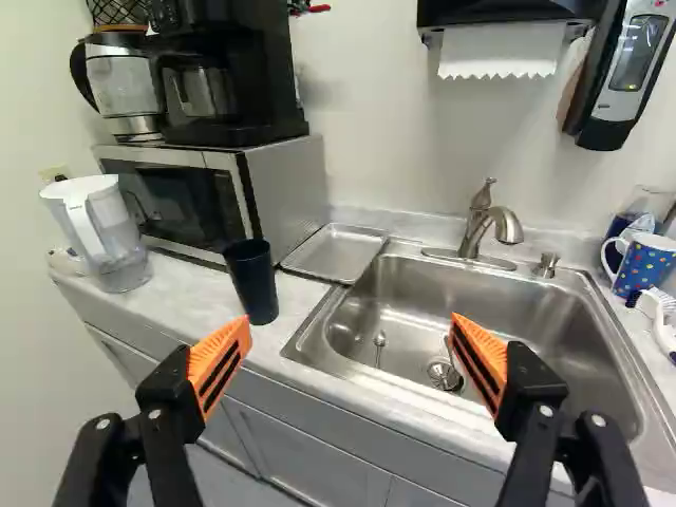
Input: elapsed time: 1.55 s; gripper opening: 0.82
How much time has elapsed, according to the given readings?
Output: The elapsed time is 1.55 s.
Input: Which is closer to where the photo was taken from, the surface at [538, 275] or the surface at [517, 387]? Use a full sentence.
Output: When the surface at [538, 275] and the surface at [517, 387] are compared by distance to the camera, the closer is the surface at [517, 387].
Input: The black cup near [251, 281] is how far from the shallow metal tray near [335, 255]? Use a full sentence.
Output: Taking depth into account, the shallow metal tray near [335, 255] and the black cup near [251, 281] are 34.2 centimeters apart.
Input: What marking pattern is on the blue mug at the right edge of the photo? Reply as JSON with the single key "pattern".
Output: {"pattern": "multicolored dots"}
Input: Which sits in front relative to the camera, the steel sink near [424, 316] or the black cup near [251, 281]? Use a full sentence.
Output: Of the steel sink near [424, 316] and the black cup near [251, 281], the shallower in depth is the black cup.
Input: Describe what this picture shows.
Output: A two-fingered gripper with orange tips reaches toward a kitchen counter with a stainless steel sink, a dark tumbler, a metal tray, a water pitcher and a microwave with a coffee maker on top.
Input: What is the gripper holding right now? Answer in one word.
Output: Nothing
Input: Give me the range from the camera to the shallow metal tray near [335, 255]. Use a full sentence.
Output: The shallow metal tray near [335, 255] has a depth from the camera of 78.0 centimeters.
